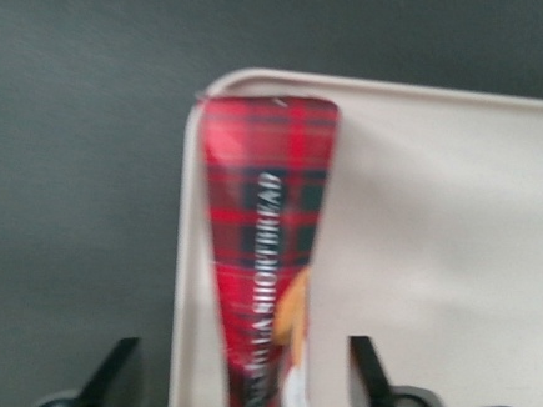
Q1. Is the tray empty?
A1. No, there is a packet in it.

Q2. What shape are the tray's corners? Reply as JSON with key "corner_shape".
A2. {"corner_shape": "rounded"}

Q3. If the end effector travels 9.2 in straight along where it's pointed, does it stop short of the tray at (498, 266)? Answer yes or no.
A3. No.

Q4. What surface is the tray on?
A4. A plain dark grey surface

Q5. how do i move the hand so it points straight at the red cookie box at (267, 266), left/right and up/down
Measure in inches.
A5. 0.4 in right, 1.4 in up.

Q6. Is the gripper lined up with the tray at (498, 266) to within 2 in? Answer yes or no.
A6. No.

